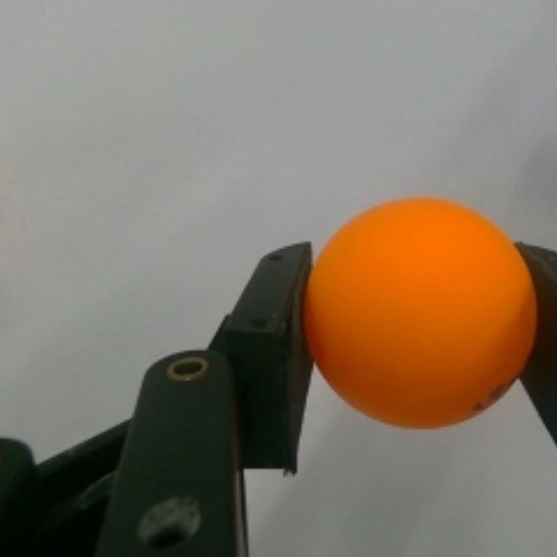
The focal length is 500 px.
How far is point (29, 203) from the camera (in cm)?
17.6
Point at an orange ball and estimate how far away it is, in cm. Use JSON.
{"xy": [418, 291], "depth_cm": 7.4}
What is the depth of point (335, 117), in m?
0.23
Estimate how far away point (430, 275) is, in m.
0.07
